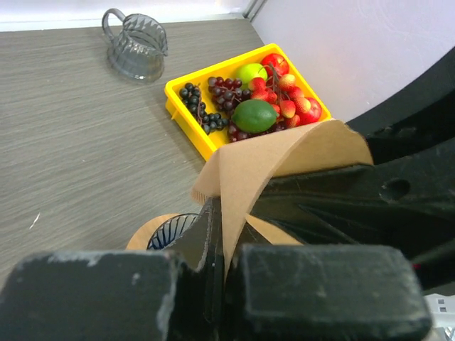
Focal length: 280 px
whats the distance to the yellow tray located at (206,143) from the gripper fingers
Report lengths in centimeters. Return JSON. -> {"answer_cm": 36.3}
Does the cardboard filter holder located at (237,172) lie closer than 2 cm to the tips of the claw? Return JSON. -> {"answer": false}
